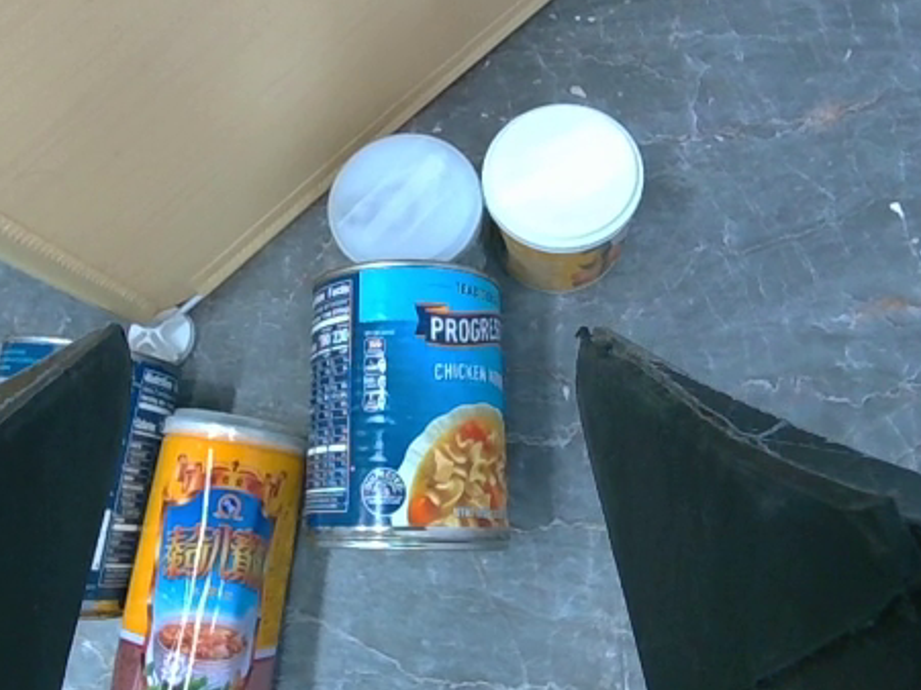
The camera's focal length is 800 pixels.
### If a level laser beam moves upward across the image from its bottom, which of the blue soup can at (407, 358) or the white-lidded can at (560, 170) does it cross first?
the blue soup can

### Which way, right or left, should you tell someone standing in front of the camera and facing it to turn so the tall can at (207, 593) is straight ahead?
right

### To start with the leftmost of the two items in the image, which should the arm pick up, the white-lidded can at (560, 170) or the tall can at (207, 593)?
the tall can

